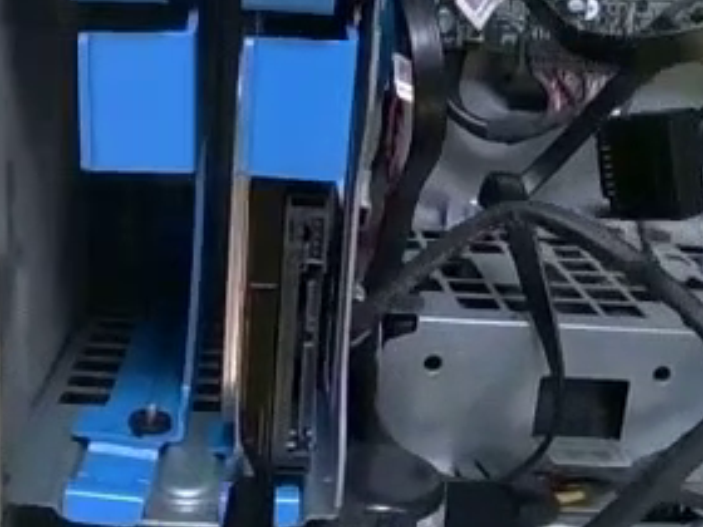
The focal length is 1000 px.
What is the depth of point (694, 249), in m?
0.333
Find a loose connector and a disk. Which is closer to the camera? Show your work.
Loose connector: at (643, 166), depth ≈ 12.7 cm
Disk: at (292, 324), depth ≈ 20.0 cm
Comparison: 12.7 < 20.0
Closer to the camera: loose connector
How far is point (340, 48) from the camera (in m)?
0.180
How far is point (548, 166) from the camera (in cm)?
31.7
